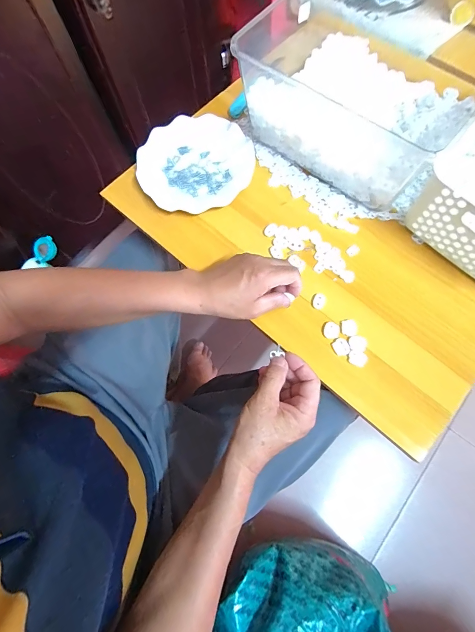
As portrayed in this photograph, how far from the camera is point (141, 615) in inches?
11.28

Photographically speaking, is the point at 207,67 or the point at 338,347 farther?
the point at 207,67

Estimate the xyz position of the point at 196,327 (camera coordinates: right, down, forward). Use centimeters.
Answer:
(-13.0, 3.5, 94.3)

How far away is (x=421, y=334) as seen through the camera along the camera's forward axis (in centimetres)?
40.8

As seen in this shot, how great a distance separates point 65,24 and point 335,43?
54.0cm

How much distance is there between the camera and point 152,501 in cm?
39.9

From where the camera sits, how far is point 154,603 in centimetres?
28.7

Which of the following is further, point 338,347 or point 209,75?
point 209,75

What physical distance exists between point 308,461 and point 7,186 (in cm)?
83.5

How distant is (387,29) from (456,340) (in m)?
0.620

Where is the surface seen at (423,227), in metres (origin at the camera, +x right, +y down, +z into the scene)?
(0.260, -0.124, 0.419)

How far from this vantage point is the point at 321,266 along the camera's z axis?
43.7 centimetres

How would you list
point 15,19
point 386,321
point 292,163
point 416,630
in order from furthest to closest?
point 416,630 → point 15,19 → point 292,163 → point 386,321

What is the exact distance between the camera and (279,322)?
1.364 feet

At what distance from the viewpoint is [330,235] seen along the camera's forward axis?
1.477ft

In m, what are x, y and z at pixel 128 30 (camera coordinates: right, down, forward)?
(-0.252, -0.662, 0.695)

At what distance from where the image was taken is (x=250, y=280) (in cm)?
35.3

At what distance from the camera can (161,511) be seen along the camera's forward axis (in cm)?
39.4

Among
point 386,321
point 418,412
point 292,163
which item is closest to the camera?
point 418,412

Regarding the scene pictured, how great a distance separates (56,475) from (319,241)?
426mm

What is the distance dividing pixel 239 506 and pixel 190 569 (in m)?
0.072

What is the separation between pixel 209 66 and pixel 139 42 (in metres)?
0.283

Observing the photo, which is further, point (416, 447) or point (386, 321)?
point (386, 321)
